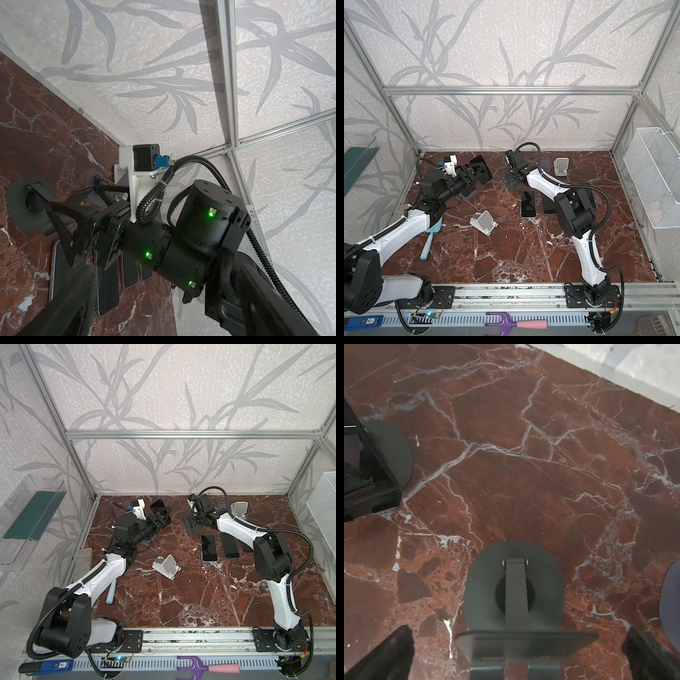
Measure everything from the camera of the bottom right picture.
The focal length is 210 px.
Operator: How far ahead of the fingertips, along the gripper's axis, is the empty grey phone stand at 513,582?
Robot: 5.8 cm forward.
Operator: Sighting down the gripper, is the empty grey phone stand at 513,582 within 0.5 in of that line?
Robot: nope
